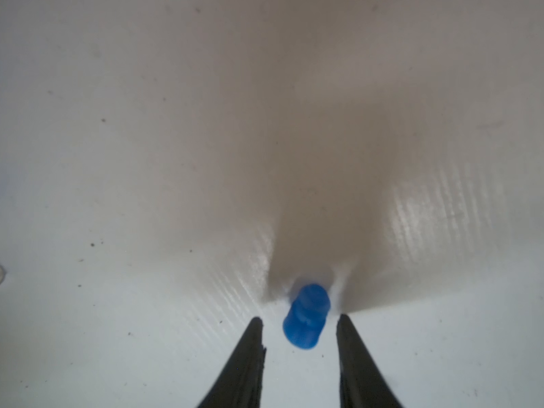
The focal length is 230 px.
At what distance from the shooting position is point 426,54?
0.061m

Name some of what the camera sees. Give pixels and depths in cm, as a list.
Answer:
- blue stopper (308, 310): 9.2 cm

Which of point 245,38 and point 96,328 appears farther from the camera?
point 96,328

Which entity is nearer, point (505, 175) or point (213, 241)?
point (505, 175)

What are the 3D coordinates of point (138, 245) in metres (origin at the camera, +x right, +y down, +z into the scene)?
(-0.059, 0.017, 0.110)

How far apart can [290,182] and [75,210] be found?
0.096 metres

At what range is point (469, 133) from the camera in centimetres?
6.5

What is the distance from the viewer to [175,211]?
0.327ft

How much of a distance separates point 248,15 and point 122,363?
17.9cm

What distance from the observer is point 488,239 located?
0.075m

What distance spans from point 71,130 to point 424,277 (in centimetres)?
14.8

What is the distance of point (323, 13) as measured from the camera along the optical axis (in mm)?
64

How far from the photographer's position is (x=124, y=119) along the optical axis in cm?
8.9

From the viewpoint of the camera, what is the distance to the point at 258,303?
0.111 m

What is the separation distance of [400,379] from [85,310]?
0.548ft

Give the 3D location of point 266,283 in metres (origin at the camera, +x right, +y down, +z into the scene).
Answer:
(-0.002, 0.034, 0.106)

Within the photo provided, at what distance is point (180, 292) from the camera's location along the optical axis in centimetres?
11.7

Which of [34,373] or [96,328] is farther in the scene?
[34,373]
